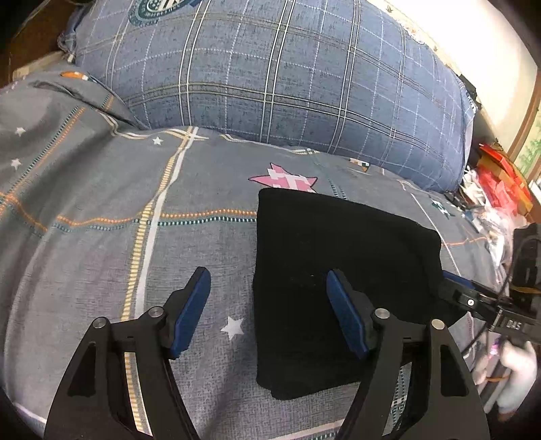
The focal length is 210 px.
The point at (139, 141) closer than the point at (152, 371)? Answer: Nope.
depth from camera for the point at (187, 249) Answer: ~16.3 centimetres.
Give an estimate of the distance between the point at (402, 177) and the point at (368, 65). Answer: ~32.1 centimetres.
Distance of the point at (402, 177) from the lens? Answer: ~49.4 centimetres.
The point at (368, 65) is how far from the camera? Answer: ~32.1 centimetres.
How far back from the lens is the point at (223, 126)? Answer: ~35.5 centimetres.
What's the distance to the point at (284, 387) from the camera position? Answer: ~9.6 centimetres.
